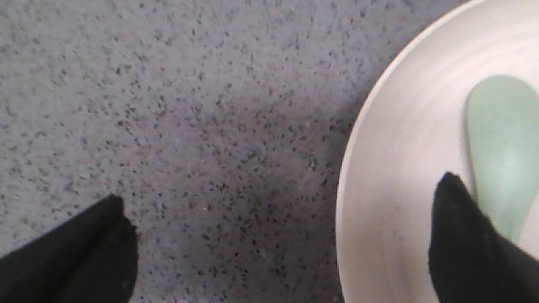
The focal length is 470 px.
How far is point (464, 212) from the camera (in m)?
0.098
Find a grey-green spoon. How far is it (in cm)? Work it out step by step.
Position in the image: (508, 124)
Opposite edges: (502, 75), (520, 234)
Size in pixels = sqrt((520 - 502)^2 + (234 - 75)^2) = 160 px
Physical size: about 7.1 cm
Depth = focal length * physical size / size in pixels = 470 * 7.1 / 160 = 20.9 cm
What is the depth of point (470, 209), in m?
0.097
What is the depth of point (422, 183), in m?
0.215
